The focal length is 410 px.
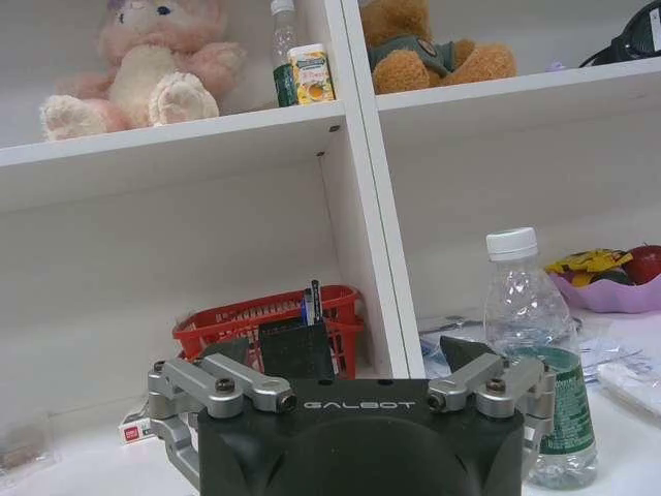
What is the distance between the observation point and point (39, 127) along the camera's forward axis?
0.626m

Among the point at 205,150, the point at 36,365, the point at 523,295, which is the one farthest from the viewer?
the point at 36,365

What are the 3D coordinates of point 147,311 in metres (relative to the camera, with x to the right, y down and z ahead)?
(-0.289, 0.098, 0.652)

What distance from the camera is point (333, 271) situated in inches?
27.39

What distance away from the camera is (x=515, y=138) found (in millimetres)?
741

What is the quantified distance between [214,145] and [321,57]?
16.5 cm

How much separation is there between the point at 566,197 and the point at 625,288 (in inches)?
9.73

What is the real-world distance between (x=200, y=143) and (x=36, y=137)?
14.13 inches

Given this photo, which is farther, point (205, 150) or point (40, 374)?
point (40, 374)

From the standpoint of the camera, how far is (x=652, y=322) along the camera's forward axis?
0.547m

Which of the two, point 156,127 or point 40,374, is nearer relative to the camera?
point 156,127

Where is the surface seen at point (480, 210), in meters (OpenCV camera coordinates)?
(0.283, -0.074, 0.734)

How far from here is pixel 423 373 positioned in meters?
0.466

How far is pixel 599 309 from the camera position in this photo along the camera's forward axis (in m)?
0.625

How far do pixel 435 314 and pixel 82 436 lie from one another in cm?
56.9

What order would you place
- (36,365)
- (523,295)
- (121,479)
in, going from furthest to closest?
(36,365) → (121,479) → (523,295)

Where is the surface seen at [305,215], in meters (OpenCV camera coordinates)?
(-0.035, -0.060, 0.688)

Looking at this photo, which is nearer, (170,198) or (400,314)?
(400,314)

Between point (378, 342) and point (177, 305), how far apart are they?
1.128ft

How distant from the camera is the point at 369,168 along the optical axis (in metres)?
0.459

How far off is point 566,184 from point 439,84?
0.359m

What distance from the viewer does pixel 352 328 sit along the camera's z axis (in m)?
0.515

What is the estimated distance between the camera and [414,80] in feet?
1.560
